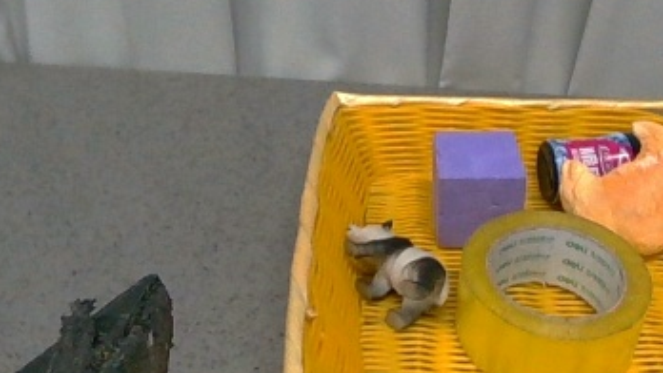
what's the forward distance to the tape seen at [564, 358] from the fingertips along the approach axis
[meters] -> 0.219 m along the approach axis.
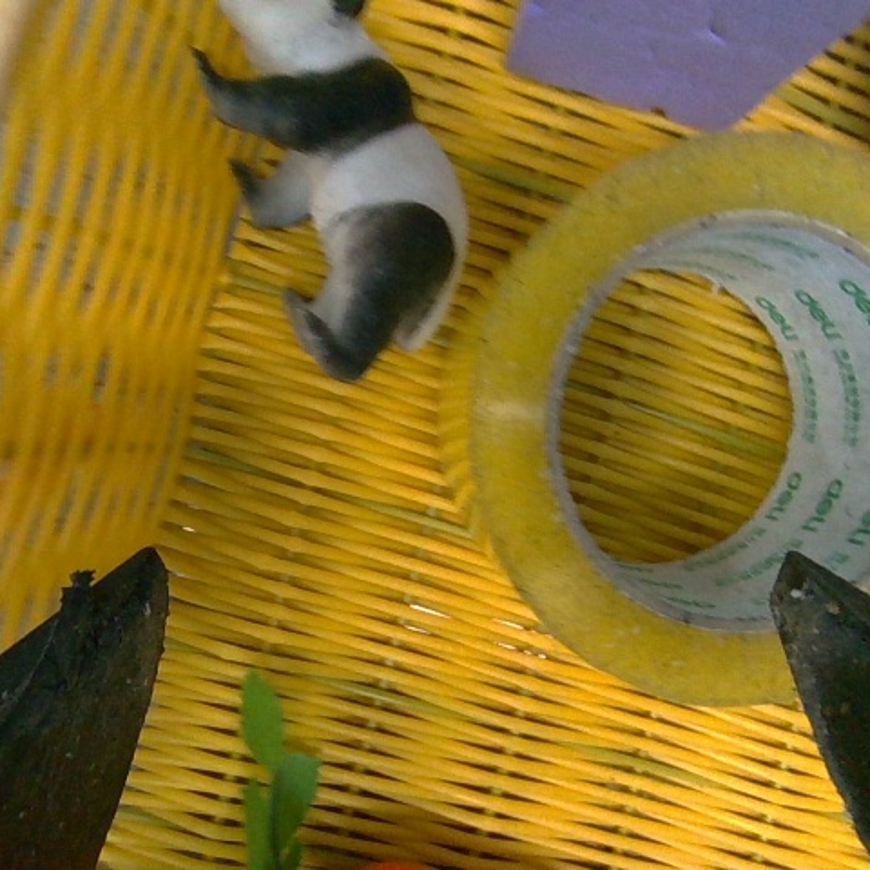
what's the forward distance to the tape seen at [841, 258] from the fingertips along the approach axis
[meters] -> 0.061 m along the approach axis.
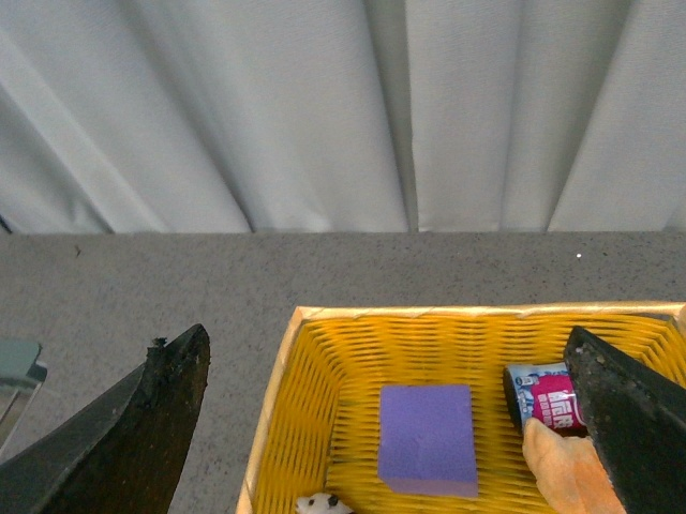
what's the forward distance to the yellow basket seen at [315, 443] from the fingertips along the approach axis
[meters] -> 0.130 m along the approach axis.
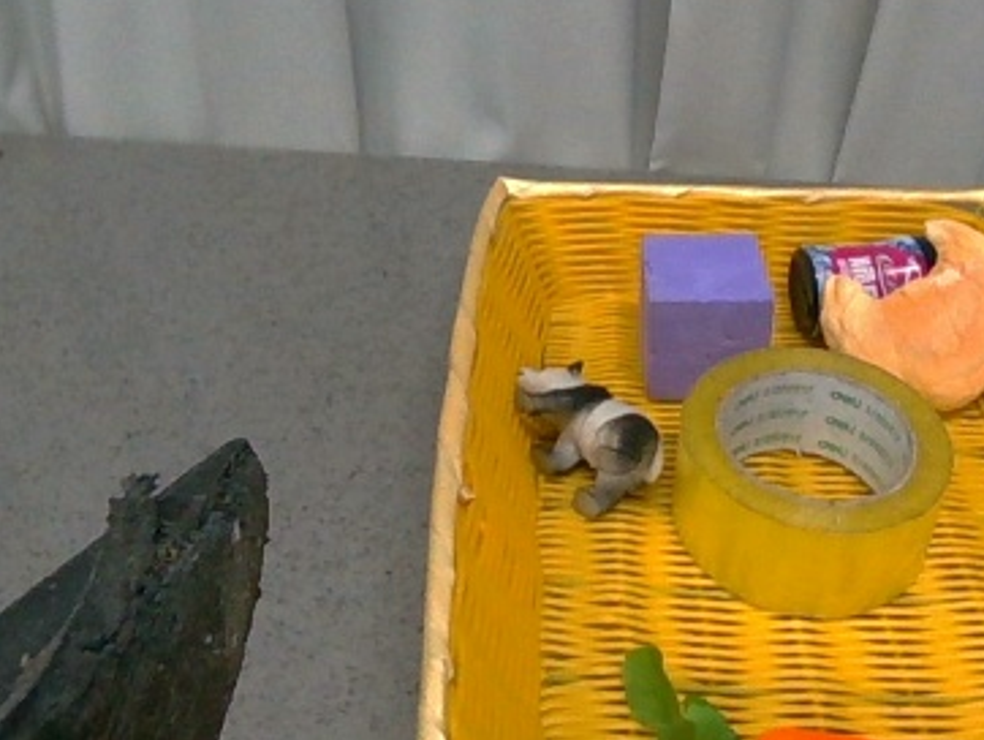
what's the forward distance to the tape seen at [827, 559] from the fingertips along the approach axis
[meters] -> 0.219 m along the approach axis.
